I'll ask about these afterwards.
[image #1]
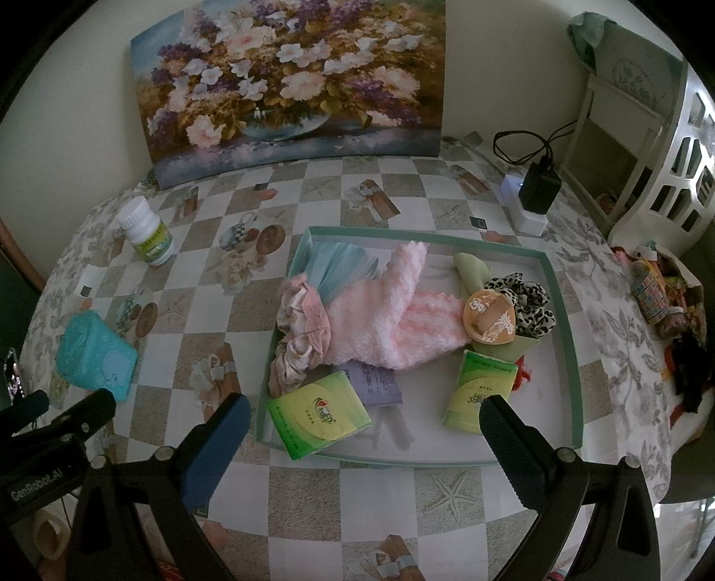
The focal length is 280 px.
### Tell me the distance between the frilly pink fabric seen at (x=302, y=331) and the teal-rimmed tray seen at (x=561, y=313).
27.2 centimetres

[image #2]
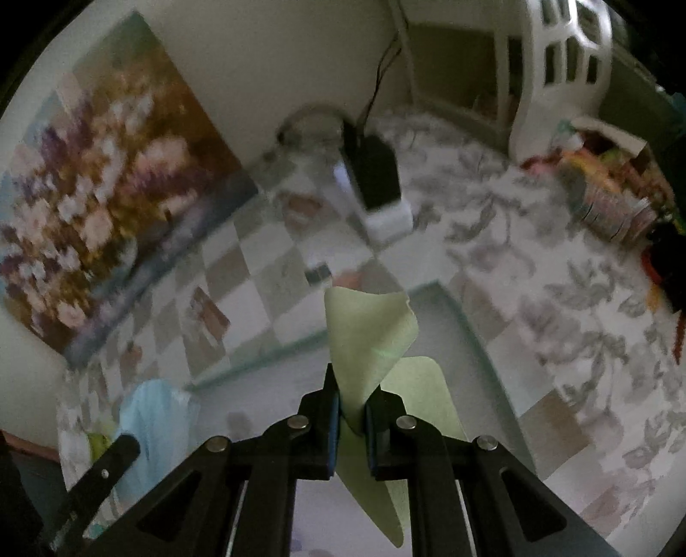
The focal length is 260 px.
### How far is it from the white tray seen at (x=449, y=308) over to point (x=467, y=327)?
2.3 centimetres

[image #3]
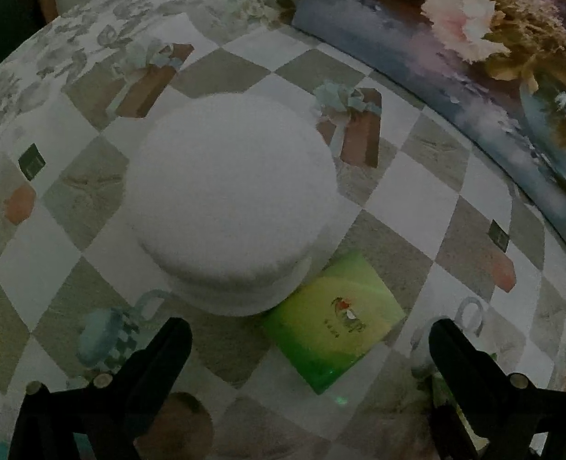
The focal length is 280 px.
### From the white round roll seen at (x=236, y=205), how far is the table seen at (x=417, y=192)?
17.3 centimetres

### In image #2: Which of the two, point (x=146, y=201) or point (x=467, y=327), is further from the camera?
Point (x=146, y=201)

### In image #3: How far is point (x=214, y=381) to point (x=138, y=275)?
7.3 centimetres

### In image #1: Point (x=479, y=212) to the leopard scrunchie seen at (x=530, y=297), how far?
17.4 centimetres

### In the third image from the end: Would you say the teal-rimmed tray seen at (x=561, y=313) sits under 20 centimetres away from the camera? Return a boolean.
False

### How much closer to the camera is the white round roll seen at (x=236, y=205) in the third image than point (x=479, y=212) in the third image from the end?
30.0 centimetres

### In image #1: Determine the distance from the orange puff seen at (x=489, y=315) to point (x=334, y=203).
26.4 centimetres

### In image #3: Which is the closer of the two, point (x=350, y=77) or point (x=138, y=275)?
Point (x=138, y=275)

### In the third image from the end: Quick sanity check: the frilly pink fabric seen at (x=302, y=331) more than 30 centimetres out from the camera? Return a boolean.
False

